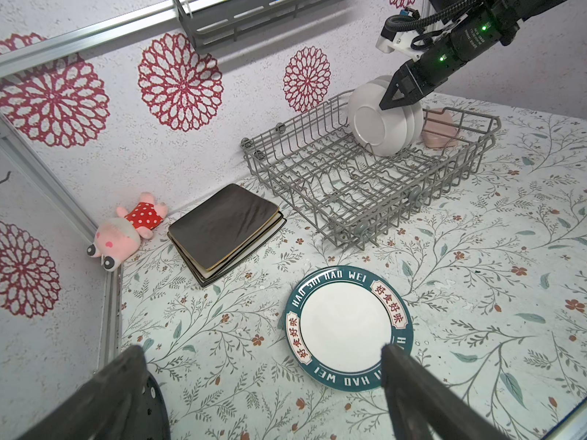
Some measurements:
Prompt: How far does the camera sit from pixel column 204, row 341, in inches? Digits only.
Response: 16.1

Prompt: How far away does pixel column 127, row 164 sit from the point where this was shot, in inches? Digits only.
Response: 24.0

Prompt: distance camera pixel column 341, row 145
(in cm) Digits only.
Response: 76.6

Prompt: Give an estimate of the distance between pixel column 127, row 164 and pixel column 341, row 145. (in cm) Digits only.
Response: 60.7

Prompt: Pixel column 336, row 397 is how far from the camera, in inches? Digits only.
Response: 13.1

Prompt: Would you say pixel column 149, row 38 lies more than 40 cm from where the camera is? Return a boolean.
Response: True

